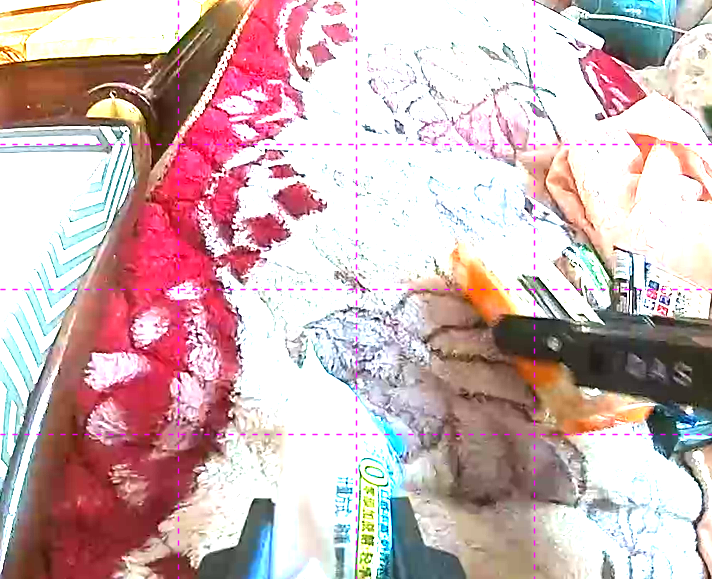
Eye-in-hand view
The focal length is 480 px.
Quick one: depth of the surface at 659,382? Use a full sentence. The range from the camera to the surface at 659,382 is 0.119 m.
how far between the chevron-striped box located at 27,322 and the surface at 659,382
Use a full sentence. The chevron-striped box located at 27,322 and the surface at 659,382 are 0.204 m apart.
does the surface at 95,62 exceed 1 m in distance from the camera No
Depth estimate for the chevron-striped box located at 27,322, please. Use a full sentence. The range from the camera to the chevron-striped box located at 27,322 is 0.133 m.
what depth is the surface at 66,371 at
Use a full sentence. The estimated depth of the surface at 66,371 from the camera is 0.167 m.
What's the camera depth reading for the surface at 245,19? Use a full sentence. The surface at 245,19 is at a depth of 0.408 m.
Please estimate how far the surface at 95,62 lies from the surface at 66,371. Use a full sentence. Measured in 3D, the distance from the surface at 95,62 to the surface at 66,371 is 0.412 m.
